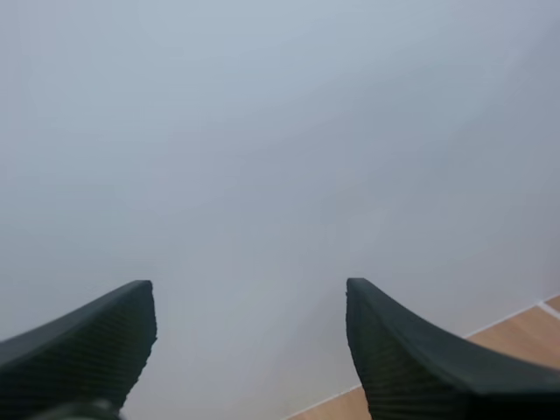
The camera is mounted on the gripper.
Prompt: At what distance from the camera does pixel [229, 183] appear, in inches? Tell me briefly.
Response: Pixel [229, 183] appears at a camera distance of 12.5 inches.

Prompt: Work out how far pixel [241, 180] is from the camera's viewpoint. Give it in inches. Tell me briefly.
Response: Pixel [241, 180] is at a depth of 12.6 inches.

Prompt: Say the depth of pixel [242, 64]. Give it in inches. Tell me briefly.
Response: The z-distance from the camera to pixel [242, 64] is 11.1 inches.

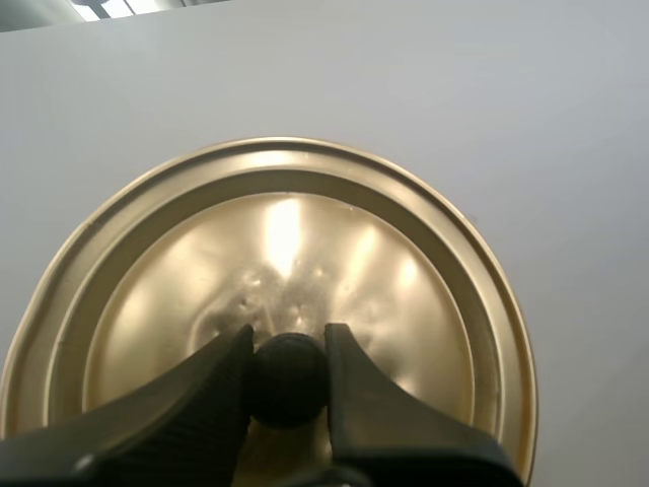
Prompt: At what distance from the camera does pixel [553, 185] appear, in inches? Tell me briefly.
Response: Pixel [553, 185] appears at a camera distance of 16.2 inches.

Prompt: Work out how far pixel [567, 433] is from the camera's viewpoint. Give it in inches. Tell me briefly.
Response: Pixel [567, 433] is at a depth of 16.7 inches.

Prompt: Say the depth of pixel [322, 63]. Give it in inches. Tell me briefly.
Response: The z-distance from the camera to pixel [322, 63] is 15.5 inches.

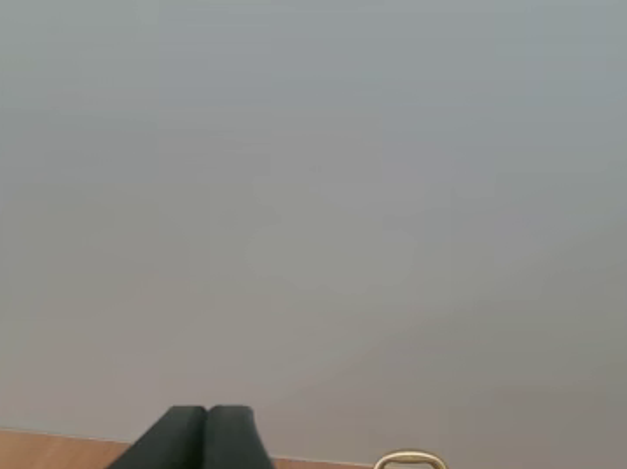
Prompt: At what distance from the camera does pixel [526, 251] appear, in inches? Tell me briefly.
Response: Pixel [526, 251] appears at a camera distance of 19.0 inches.

Prompt: Work out how far pixel [491, 330] is from the camera's viewpoint. Give it in inches. Tell me briefly.
Response: Pixel [491, 330] is at a depth of 20.0 inches.

Prompt: Say the depth of pixel [109, 224]. Give it in inches. Tell me briefly.
Response: The z-distance from the camera to pixel [109, 224] is 19.3 inches.

